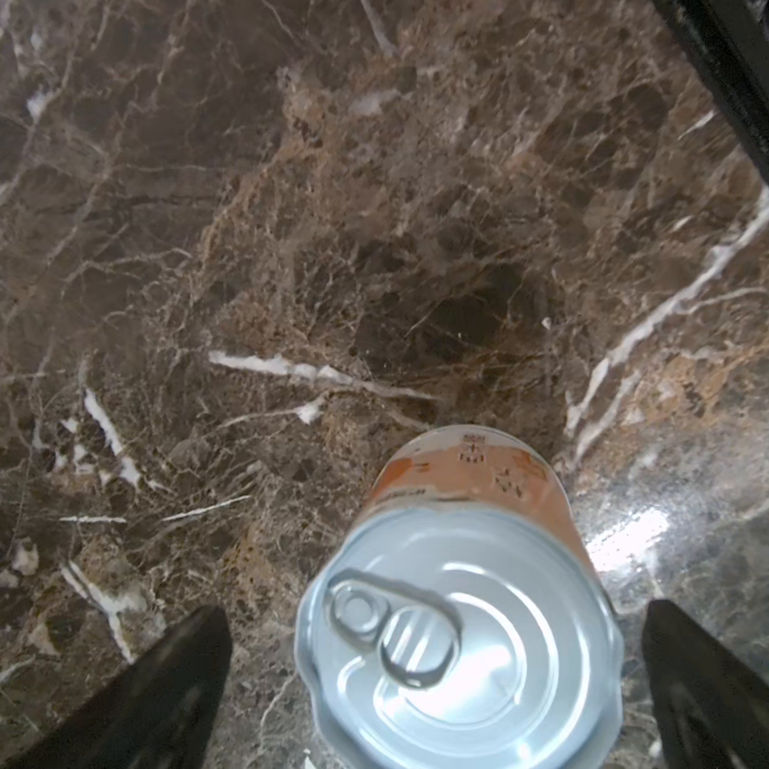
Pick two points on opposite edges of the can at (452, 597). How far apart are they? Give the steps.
Physical size ≈ 6.6 cm
Edge pixels: (304, 597), (606, 597)
Apparent size = 606 - 304 = 302 px
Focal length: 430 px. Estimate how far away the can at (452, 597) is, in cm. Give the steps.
Distance from the camera = focal length · physical size / apparent size = 430 · 6.6 / 302 = 9.4 cm
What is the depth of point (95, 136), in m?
0.15
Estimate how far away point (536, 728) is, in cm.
9.2
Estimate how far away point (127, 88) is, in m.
0.15
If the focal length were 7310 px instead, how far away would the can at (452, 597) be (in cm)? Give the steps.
Distance from the camera = focal length · physical size / apparent size = 7310 · 6.6 / 302 = 159.8 cm
